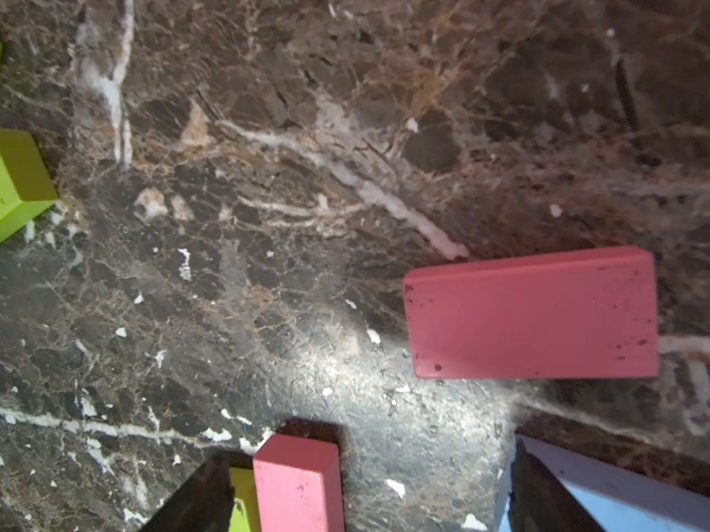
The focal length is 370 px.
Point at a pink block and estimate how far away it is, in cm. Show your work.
Location: (544, 315)
Opposite edges: (528, 257), (534, 377)
Size in the image = √((534 - 528)² + (377 - 257)²) = 120 px
Real size ≈ 3.0 cm
Depth = focal length · real size / size in the image = 370 · 3.0 / 120 = 9.2 cm
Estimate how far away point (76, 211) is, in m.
0.16
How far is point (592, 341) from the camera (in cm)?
9.2
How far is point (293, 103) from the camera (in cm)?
11.9
